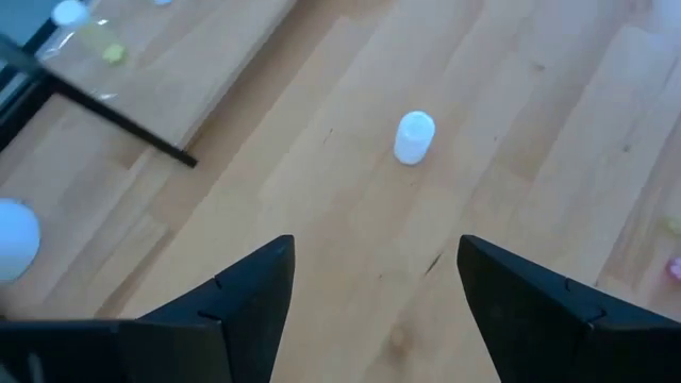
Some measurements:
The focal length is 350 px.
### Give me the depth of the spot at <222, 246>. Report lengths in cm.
35.8 cm.

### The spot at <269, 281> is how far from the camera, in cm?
8.2 cm.

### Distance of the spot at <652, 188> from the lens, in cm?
34.4 cm.

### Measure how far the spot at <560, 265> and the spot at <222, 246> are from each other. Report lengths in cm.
33.8 cm.

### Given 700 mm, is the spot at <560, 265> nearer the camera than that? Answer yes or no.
Yes.

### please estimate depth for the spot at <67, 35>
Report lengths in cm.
37.3 cm.

